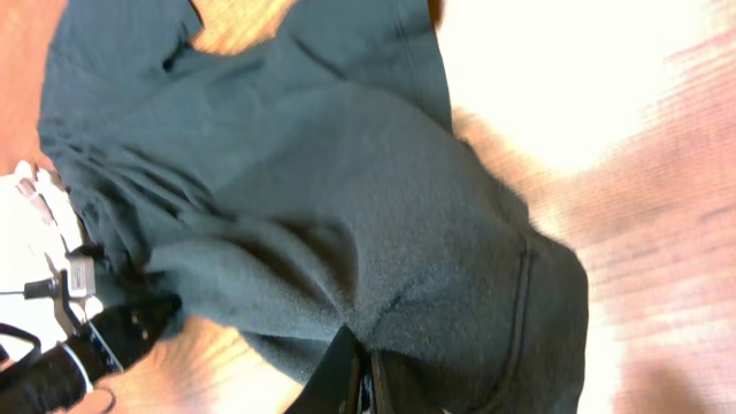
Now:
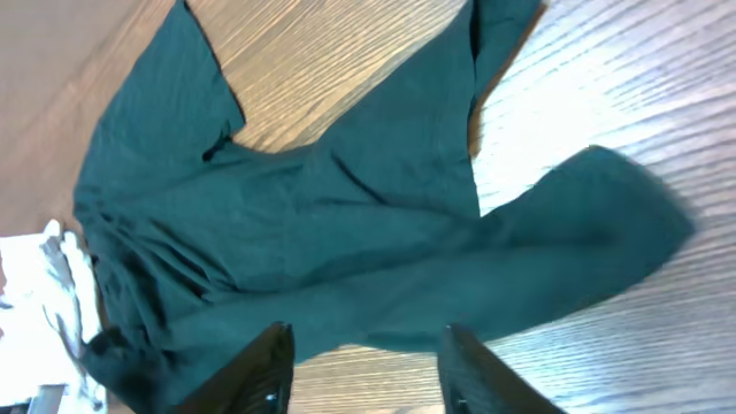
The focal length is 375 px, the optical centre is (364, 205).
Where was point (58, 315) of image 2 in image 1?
[46, 254]
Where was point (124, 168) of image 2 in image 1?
[85, 94]
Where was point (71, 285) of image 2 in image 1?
[54, 223]
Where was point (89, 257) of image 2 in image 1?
[65, 192]
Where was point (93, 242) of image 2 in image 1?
[65, 173]
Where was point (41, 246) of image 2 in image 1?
[16, 187]
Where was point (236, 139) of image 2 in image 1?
[197, 46]
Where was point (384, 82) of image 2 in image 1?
out of view
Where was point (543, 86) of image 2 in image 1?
out of view
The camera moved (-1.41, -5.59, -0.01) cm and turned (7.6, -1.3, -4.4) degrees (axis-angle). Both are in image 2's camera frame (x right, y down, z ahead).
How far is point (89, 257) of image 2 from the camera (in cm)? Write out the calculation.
In image 1: (65, 192)
Lens distortion: small
Without the rotation = (65, 192) rotated by (-7.6, 1.3, 4.4) degrees = (79, 219)
Disparity in y = 219 - 257 = -38 px
Pixels from centre = 219 - 205 = 14 px
Depth = (focal length * move down - pixels from centre * move ahead) / disparity = (375 * (-5.59) - 14 * (-0.01)) / (-38) = (-2096.25 - (-0.14)) / (-38) = -2096.11 / (-38) = 55.2 cm
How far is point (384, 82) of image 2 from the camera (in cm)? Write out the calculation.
In image 1: out of view, so can't triangulate
Depth ≈ 31.1 cm
